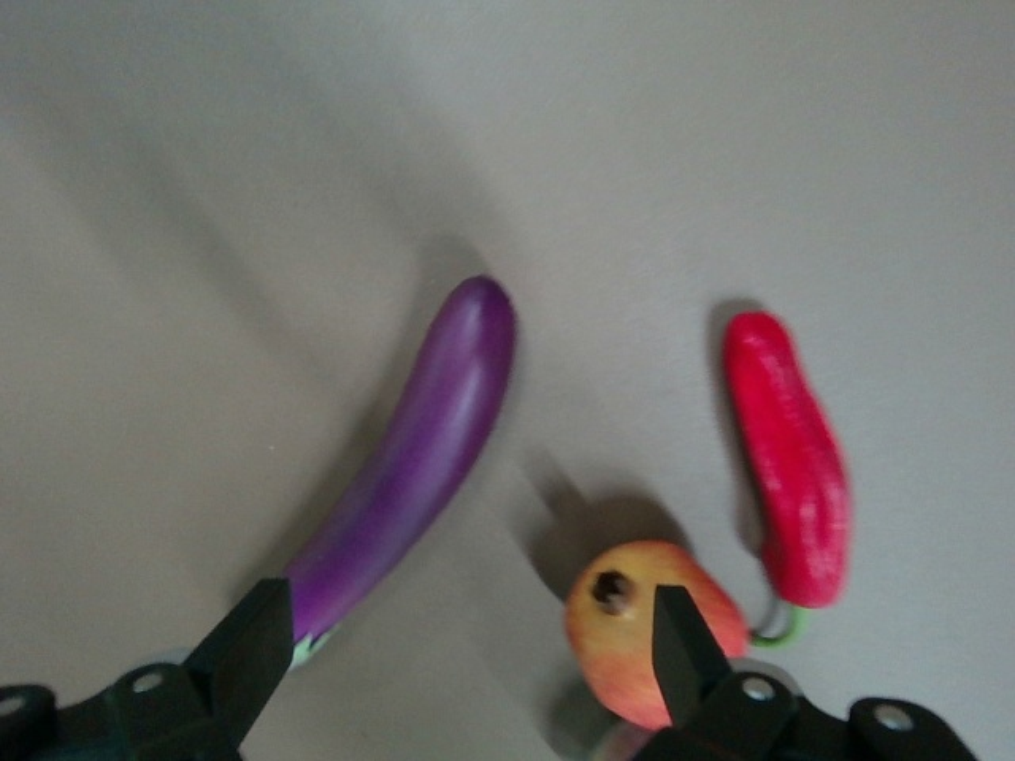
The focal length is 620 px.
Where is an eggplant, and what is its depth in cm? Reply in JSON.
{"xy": [406, 482], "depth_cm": 25.3}
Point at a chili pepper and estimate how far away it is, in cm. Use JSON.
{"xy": [795, 455], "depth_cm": 24.7}
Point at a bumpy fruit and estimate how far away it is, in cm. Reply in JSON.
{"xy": [611, 601], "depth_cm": 25.1}
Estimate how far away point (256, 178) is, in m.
0.248
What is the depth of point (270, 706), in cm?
34.0
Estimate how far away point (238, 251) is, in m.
0.258
